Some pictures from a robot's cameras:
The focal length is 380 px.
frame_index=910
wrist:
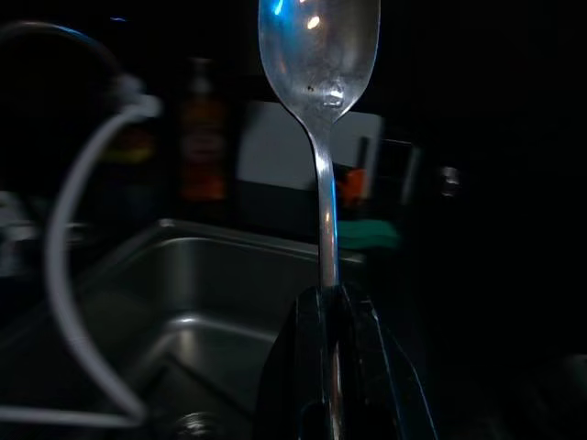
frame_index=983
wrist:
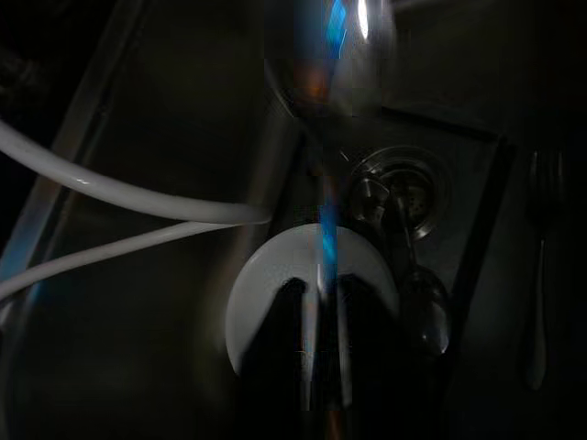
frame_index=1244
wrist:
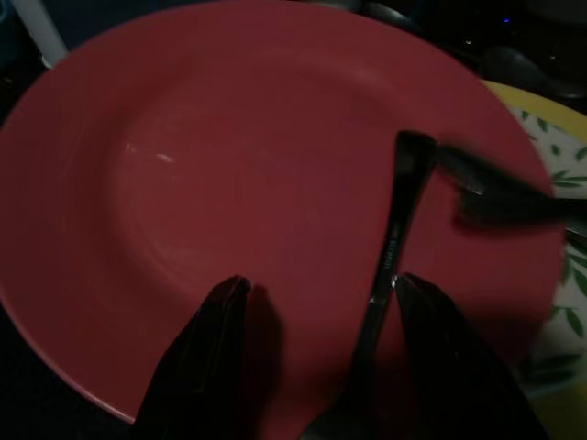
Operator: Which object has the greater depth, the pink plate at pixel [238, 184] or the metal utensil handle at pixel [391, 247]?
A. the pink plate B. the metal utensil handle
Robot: A
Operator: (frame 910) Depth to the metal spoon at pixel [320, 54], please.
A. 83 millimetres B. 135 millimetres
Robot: B
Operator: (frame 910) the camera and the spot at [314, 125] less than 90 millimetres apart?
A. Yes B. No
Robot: B
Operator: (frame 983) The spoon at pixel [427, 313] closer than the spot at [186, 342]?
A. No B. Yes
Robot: B
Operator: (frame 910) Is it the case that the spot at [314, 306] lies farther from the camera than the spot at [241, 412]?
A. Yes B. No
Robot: B
